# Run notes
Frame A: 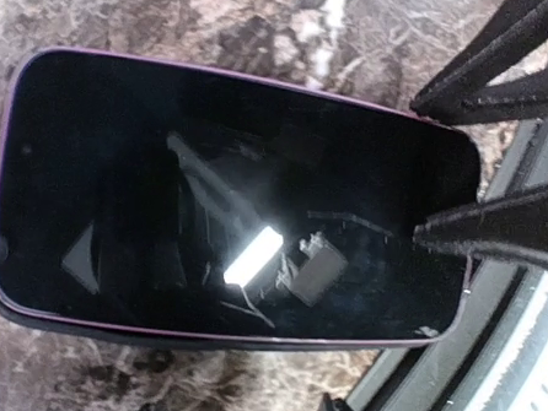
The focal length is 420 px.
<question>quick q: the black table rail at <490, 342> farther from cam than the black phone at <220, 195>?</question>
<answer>yes</answer>
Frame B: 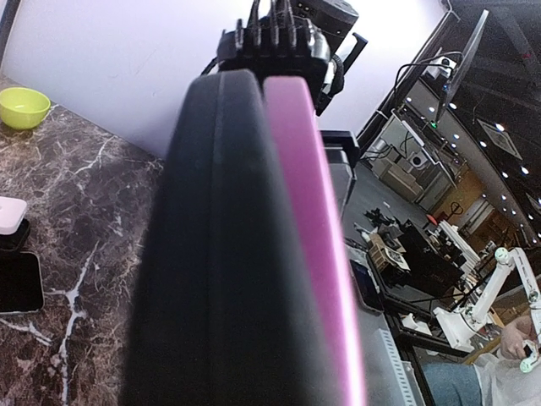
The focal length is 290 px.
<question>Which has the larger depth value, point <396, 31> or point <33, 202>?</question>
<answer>Point <396, 31> is the farther one.</answer>
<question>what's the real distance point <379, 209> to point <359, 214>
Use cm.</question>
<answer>My estimate is 76 cm.</answer>
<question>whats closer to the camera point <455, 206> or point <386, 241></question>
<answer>Point <386, 241> is the nearer one.</answer>
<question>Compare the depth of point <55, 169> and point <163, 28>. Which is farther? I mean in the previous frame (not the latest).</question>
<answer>The farther one is point <163, 28>.</answer>
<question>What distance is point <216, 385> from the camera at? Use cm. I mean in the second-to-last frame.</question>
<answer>12 cm or so.</answer>
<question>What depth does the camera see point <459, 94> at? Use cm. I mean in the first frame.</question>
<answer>12 cm or so.</answer>
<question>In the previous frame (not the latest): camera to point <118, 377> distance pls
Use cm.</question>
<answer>11 cm or so.</answer>
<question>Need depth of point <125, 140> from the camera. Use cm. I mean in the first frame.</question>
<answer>Depth: 10 cm.</answer>
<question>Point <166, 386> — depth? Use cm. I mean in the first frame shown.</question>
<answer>About 12 cm from the camera.</answer>
